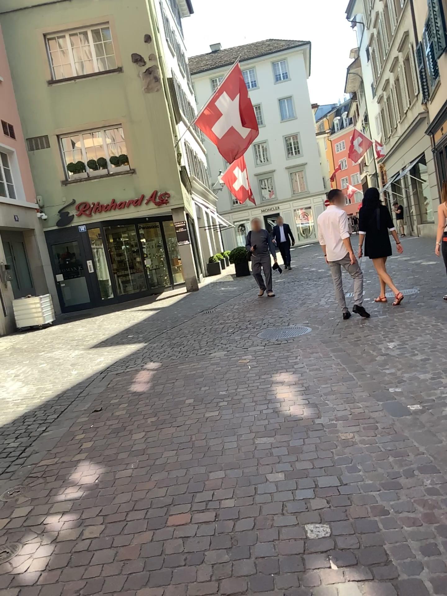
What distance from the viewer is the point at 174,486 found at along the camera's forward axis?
2.84m

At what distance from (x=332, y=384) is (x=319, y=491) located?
1.67 m

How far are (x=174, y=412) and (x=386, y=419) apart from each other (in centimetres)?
171

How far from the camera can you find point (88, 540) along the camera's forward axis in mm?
2455

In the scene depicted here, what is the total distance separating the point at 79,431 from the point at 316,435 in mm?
2006

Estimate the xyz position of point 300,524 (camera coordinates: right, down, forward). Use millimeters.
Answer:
(350, 1050, 2293)

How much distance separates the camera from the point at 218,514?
2477 mm

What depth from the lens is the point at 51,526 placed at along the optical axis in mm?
2662

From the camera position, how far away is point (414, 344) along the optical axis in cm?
484

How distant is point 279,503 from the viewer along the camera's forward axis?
2498mm

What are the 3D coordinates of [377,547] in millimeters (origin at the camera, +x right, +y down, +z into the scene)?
(633, 1039, 2059)

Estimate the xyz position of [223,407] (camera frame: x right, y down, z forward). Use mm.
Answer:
(-7, 900, 4023)

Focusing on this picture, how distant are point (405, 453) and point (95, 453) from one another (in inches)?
82.0

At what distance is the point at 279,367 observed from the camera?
15.8 ft

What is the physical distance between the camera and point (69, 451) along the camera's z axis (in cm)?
368

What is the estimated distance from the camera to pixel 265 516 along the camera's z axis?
239 cm
